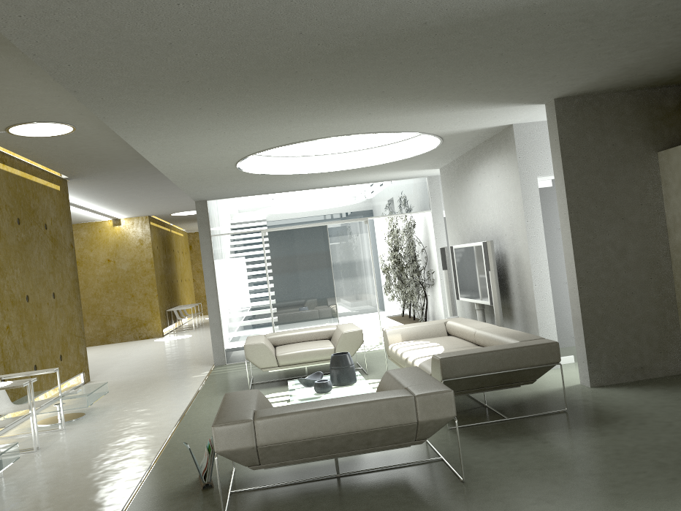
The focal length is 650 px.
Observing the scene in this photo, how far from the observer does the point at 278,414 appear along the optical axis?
387 cm

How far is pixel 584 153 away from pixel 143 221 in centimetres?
1374

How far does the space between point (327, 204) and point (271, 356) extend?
11.9ft

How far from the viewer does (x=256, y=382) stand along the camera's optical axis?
841 cm

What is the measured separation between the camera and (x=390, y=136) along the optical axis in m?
8.40

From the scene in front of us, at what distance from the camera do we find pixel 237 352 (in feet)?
34.8

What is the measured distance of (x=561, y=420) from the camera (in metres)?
5.03

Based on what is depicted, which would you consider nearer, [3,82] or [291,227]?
[3,82]

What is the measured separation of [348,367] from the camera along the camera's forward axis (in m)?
6.48

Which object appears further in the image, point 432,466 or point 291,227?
point 291,227

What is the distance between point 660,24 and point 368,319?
24.0 feet

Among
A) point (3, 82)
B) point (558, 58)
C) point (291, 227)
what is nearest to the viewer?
point (558, 58)

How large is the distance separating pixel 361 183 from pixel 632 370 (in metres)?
5.83

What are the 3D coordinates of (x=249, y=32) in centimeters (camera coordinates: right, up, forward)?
(-48, 118, 344)

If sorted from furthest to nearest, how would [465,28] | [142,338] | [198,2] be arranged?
[142,338]
[465,28]
[198,2]

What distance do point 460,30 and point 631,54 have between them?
176 centimetres

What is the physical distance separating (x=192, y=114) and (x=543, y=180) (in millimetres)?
4086

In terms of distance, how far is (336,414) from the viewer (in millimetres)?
3890

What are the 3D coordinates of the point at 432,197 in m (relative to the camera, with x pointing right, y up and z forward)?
(1.56, 0.99, 11.00)

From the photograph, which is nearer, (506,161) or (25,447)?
(25,447)

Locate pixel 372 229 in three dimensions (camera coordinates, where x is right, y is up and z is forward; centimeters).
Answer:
(84, 69, 1707)

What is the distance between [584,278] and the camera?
6.00 meters

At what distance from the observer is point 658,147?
6104mm
